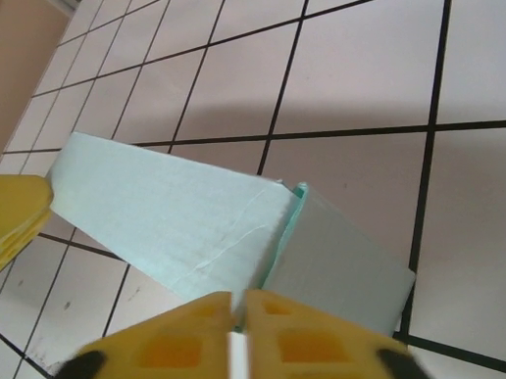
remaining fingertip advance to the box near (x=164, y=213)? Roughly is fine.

4 cm

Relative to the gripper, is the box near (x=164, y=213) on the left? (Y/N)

Y

